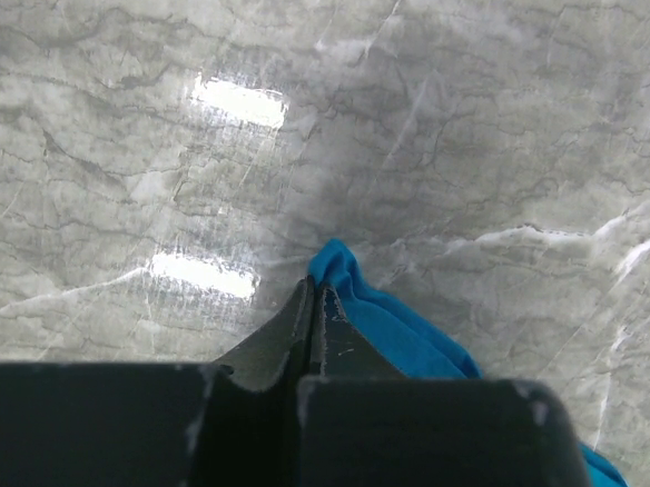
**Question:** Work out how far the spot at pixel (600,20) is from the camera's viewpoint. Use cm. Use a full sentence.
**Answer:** The spot at pixel (600,20) is at a depth of 13.0 cm.

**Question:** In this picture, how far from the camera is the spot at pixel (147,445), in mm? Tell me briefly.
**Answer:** The depth of the spot at pixel (147,445) is 31 mm.

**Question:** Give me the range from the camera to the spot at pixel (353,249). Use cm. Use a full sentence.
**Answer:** From the viewpoint of this photo, the spot at pixel (353,249) is 15.0 cm away.

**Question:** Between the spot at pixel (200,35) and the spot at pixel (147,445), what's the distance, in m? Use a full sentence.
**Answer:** The Euclidean distance from the spot at pixel (200,35) to the spot at pixel (147,445) measures 0.130 m.

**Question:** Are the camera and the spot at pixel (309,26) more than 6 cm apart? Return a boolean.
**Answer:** True

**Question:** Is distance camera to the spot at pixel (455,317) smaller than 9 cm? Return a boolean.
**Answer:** False

